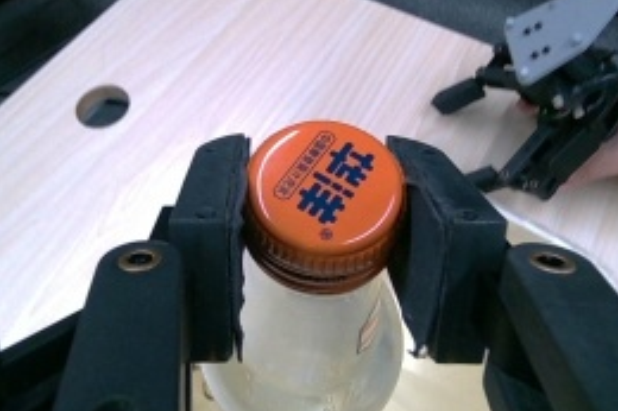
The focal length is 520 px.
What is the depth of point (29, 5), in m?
1.537
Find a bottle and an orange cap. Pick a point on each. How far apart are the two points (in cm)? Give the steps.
Bottle: at (295, 352), depth: about 10.7 cm
Orange cap: at (324, 207), depth: about 8.6 cm
Offset across the image: about 3.3 cm
Depth offset = 10.7 - 8.6 = 2.1 cm
Straight-line distance = sqrt(offset across the image^2 + depth offset^2) = sqrt(3.3^2 + 2.1^2) = 3.9 cm
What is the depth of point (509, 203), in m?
0.403
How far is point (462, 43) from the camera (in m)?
0.501
